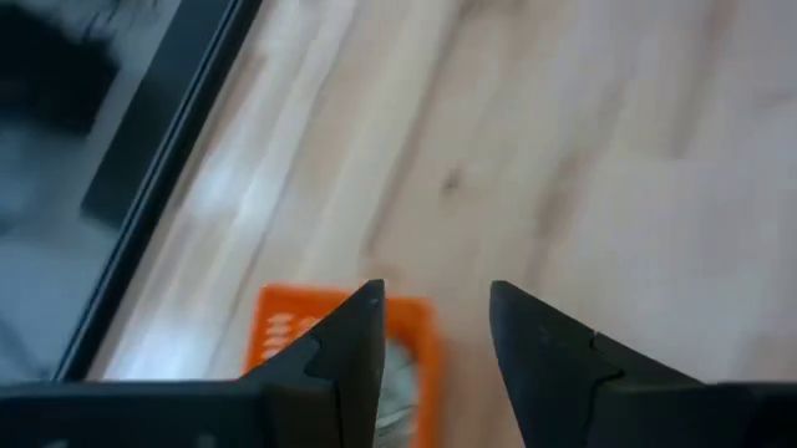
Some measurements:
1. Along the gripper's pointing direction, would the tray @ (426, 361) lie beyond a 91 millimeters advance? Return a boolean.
False
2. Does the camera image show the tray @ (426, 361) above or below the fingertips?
Below
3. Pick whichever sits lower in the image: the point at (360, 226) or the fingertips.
The fingertips
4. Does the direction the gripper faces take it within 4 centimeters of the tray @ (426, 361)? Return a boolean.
False
